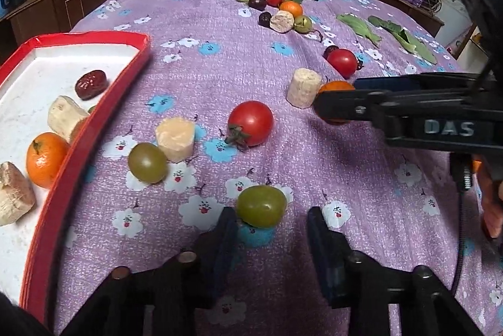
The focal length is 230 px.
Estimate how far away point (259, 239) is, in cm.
12.2
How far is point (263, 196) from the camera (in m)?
0.118
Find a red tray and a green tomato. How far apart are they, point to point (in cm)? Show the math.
Red tray: pixel (106, 106), depth ≈ 12.9 cm
Green tomato: pixel (262, 210), depth ≈ 11.5 cm
Gap in the image plane ≈ 12.6 cm
Depth gap = 12.9 - 11.5 = 1.4 cm
Distance = √(gap in the image plane² + depth gap²) = √(12.6² + 1.4²) = 12.7 cm
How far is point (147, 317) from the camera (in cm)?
8.2
